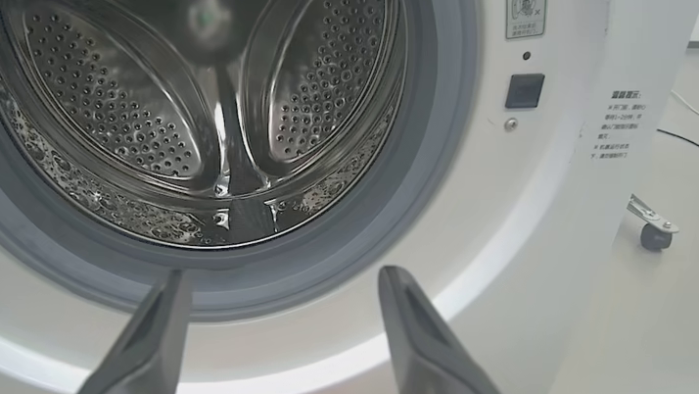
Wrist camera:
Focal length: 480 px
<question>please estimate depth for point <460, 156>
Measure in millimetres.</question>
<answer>339</answer>
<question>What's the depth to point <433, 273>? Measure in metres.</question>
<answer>0.372</answer>
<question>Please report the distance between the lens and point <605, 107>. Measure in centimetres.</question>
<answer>32.9</answer>
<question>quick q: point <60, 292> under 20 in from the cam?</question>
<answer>yes</answer>
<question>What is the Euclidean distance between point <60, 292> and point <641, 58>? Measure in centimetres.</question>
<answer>40.6</answer>
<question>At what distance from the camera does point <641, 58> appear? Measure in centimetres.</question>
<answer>31.9</answer>
